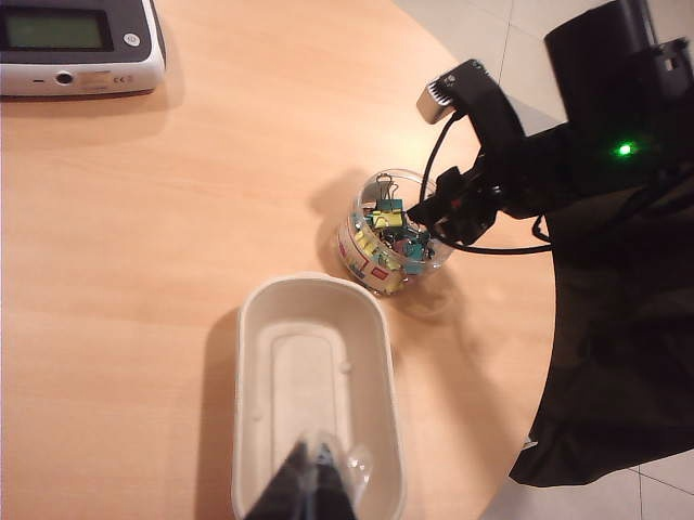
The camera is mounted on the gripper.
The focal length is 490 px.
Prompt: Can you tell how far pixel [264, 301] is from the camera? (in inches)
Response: Maybe 15 in.

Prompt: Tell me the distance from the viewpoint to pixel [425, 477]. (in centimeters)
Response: About 39 cm from the camera.

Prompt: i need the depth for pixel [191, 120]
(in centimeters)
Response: Its depth is about 47 cm.

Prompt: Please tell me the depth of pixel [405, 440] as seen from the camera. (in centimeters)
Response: Maybe 40 cm.

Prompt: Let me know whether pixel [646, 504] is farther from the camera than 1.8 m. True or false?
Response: false

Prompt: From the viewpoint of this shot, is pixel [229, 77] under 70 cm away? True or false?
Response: true

